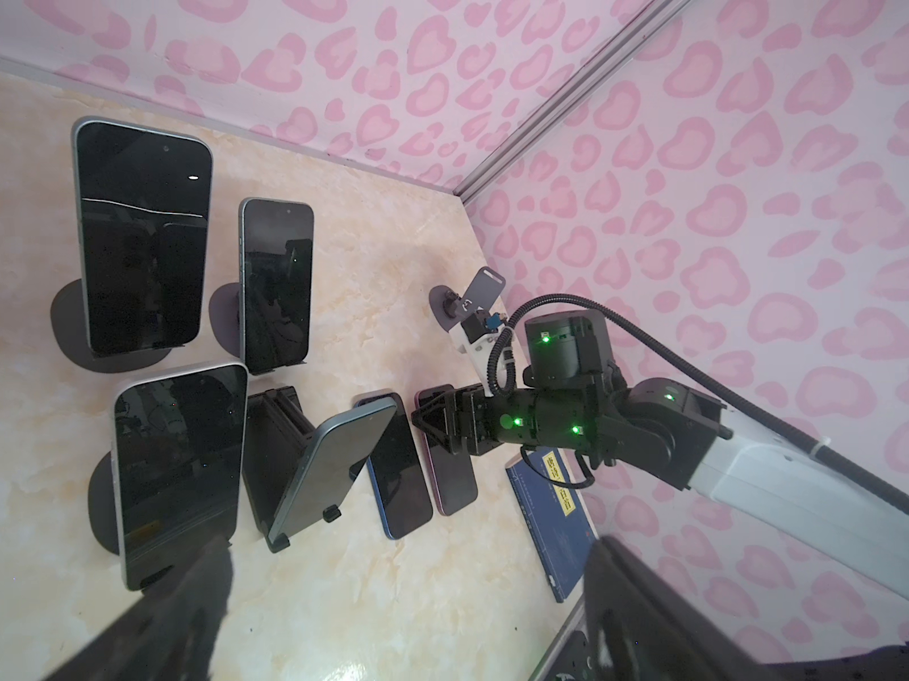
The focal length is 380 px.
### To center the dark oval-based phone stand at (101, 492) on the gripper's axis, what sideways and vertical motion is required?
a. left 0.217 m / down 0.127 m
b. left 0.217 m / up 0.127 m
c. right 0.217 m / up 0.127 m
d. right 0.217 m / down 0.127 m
a

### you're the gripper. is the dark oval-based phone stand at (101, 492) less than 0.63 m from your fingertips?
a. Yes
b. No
a

